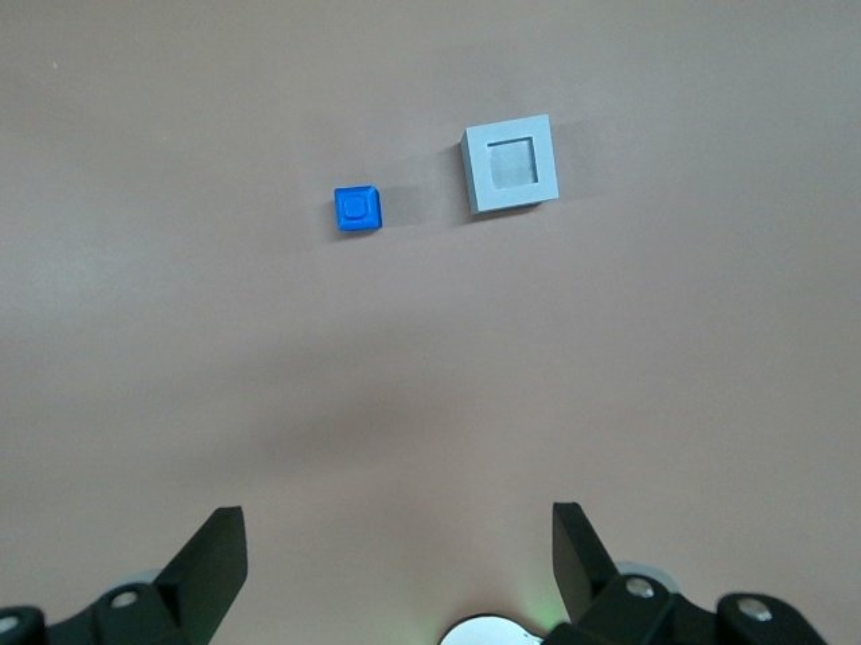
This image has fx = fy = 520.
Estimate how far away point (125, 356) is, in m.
0.657
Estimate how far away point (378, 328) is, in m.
0.660
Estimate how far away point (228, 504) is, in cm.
68.7
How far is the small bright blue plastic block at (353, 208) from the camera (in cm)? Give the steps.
Actual size ~ 4.8 cm
Edge pixels: (336, 210), (380, 207)
Size in pixels = sqrt((380 - 336)**2 + (210 - 207)**2) = 44 px
Depth = focal length * actual size / size in pixels = 520 * 4.8 / 44 = 56.7 cm
